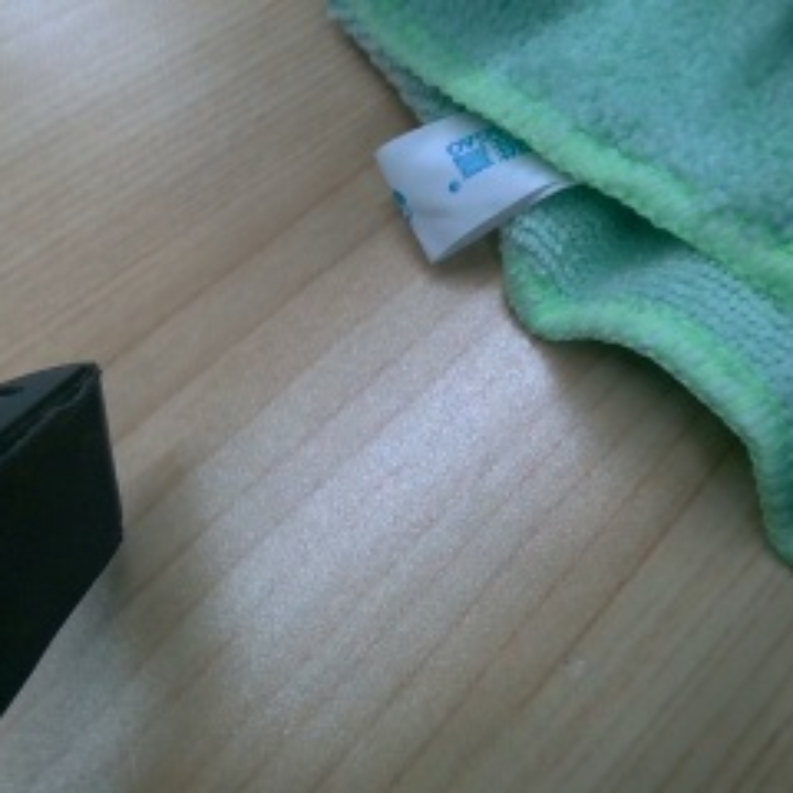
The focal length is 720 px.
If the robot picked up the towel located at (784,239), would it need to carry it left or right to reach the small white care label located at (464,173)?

Left

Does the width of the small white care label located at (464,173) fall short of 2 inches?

Yes

